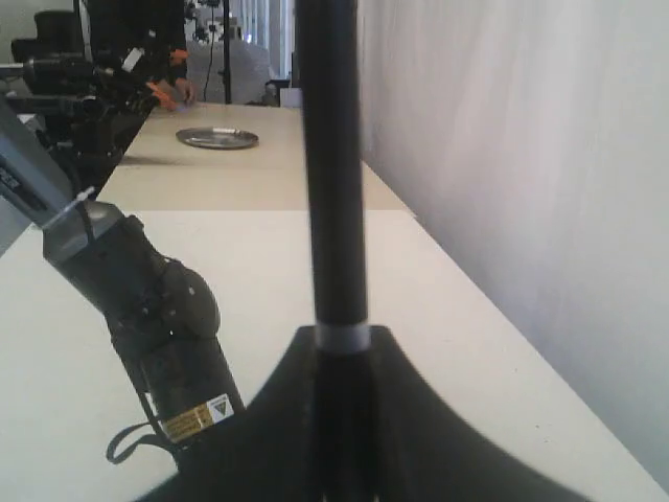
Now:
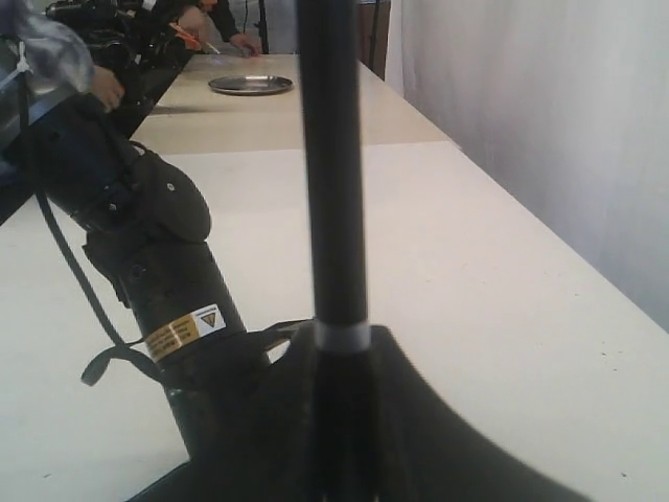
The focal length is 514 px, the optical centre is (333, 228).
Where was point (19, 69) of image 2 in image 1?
[79, 199]
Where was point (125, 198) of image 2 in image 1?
[156, 303]
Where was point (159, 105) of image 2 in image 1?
[127, 154]
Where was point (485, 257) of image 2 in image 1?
[438, 331]
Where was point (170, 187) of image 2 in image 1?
[191, 291]
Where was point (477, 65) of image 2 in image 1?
[430, 142]
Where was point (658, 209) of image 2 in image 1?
[581, 295]
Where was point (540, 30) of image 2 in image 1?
[487, 124]
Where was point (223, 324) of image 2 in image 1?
[231, 411]
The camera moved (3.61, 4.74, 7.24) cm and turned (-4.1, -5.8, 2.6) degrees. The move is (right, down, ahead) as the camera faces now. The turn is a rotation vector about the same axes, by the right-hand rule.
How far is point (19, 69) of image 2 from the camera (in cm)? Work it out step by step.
Same point in image 1: (79, 199)
Lens distortion: small
Corrected for the turn = (79, 199) rotated by (4.1, 5.8, -2.6) degrees = (138, 174)
Shift in x = 138 - 19 = 119 px
Pixels from centre = 138 - 333 = -195 px
Depth = (focal length * move right - pixels from centre * move ahead) / shift = (514 * 3.61 - (-195) * 7.24) / 119 = (1855.54 - (-1411.8)) / 119 = 3267.34 / 119 = 27.5 cm
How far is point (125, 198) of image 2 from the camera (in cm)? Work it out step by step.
Same point in image 1: (156, 303)
Lens distortion: small
Corrected for the turn = (156, 303) rotated by (4.1, 5.8, -2.6) degrees = (216, 271)
Shift in x = 216 - 125 = 91 px
Pixels from centre = 216 - 333 = -117 px
Depth = (focal length * move right - pixels from centre * move ahead) / shift = (514 * 3.61 - (-117) * 7.24) / 91 = (1855.54 - (-847.08)) / 91 = 2702.62 / 91 = 29.7 cm
